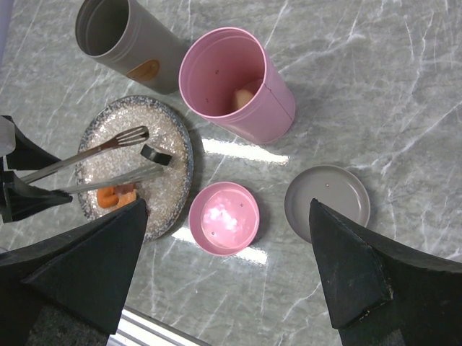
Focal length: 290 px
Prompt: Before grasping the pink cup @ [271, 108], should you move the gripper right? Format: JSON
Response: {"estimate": true}

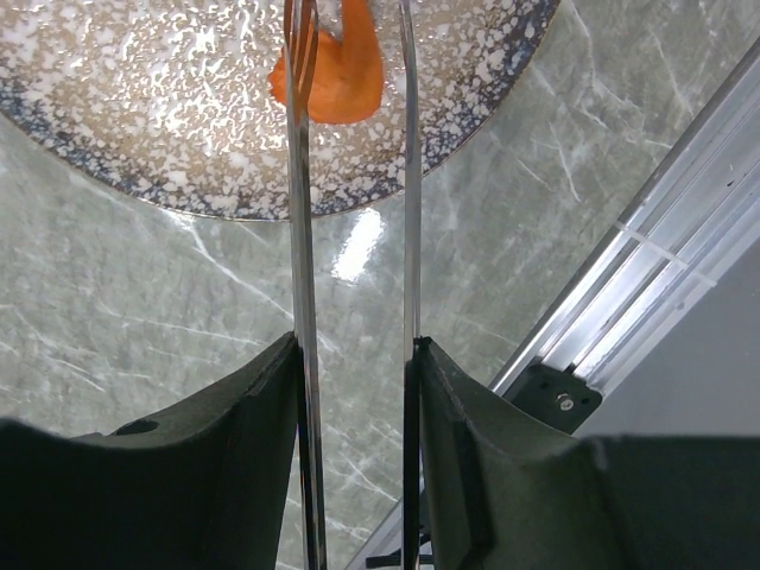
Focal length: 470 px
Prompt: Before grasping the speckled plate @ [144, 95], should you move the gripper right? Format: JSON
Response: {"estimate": false}

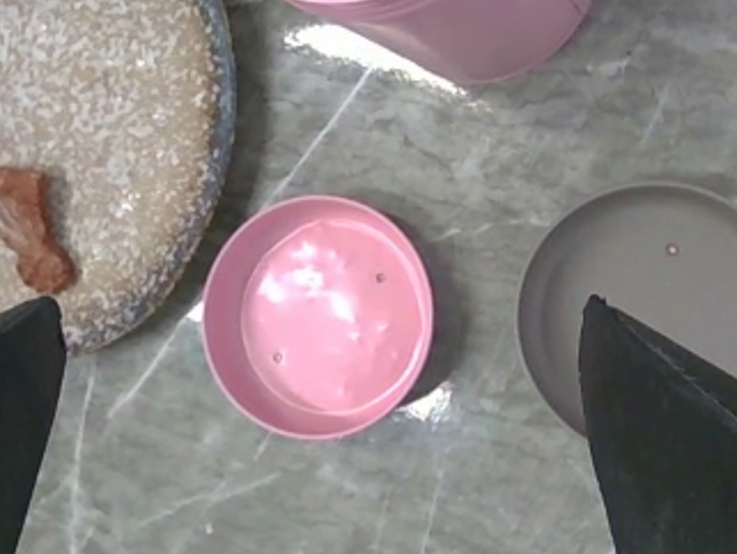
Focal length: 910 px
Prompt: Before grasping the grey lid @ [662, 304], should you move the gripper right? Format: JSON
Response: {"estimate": true}

